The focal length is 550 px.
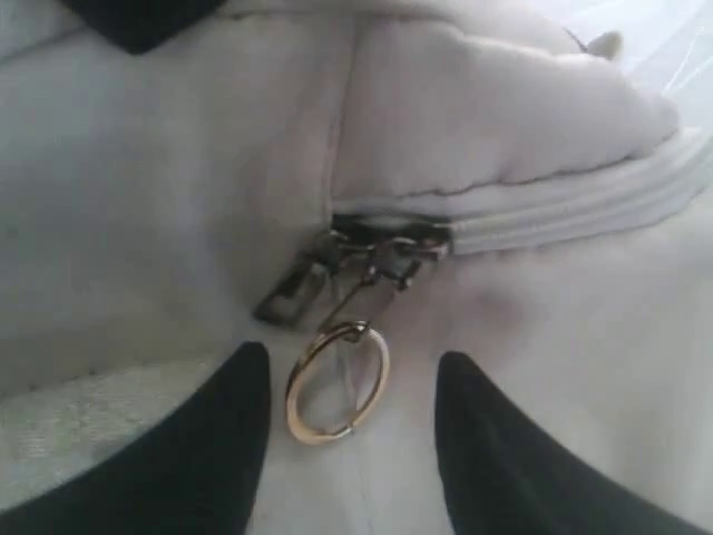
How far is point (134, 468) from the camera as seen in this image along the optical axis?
7.0cm

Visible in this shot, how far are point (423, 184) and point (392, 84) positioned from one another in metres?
0.021

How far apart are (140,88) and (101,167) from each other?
1.6cm

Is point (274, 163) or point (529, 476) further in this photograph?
point (274, 163)

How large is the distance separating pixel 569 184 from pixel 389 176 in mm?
43

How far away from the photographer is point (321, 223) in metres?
0.113

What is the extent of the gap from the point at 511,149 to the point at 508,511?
0.223ft

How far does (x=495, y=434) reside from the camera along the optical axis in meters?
0.084

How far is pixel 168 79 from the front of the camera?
9.7cm

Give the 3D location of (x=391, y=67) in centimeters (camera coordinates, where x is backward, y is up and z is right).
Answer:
(-10.2, 3.3, 0.7)

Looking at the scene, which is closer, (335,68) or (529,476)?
(529,476)

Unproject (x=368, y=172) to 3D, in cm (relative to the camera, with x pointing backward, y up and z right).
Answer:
(-11.0, 1.4, 0.3)

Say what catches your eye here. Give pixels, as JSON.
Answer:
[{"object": "gold ring", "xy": [334, 385]}, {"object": "zipper", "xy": [556, 217]}]

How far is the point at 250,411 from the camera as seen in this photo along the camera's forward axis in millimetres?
97

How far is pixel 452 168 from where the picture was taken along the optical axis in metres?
0.110

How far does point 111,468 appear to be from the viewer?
70 millimetres

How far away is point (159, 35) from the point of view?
0.092 m

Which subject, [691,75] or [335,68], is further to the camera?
[691,75]
